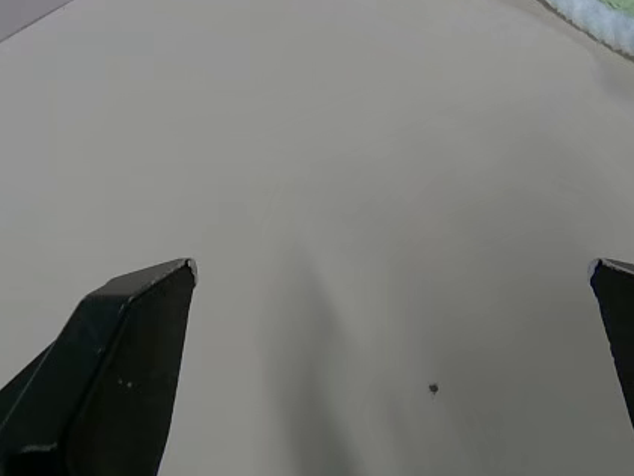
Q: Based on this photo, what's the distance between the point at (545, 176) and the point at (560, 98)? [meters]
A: Roughly 0.029 m in a straight line.
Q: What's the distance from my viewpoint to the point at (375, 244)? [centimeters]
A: Approximately 17.6 cm.
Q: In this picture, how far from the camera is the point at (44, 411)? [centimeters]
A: The depth is 6.2 cm.
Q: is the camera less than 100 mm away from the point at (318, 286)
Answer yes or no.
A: no
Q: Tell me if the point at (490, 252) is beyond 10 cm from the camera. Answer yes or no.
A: yes
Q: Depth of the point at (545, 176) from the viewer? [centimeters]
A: 16.7 cm.
